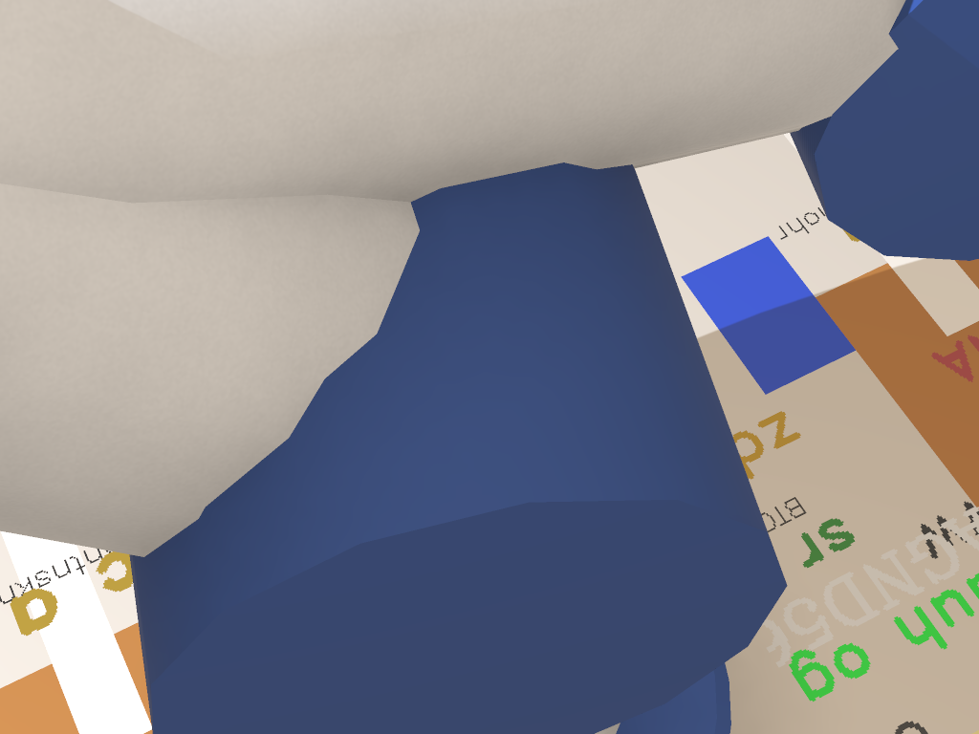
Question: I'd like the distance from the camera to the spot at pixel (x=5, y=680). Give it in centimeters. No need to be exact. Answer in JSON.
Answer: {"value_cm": 49}

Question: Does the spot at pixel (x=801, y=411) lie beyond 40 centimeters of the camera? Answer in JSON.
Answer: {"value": true}

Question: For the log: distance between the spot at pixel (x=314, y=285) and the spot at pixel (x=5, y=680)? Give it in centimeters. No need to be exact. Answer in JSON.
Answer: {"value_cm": 30}

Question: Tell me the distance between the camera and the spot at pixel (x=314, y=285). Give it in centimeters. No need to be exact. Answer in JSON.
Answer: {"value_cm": 24}

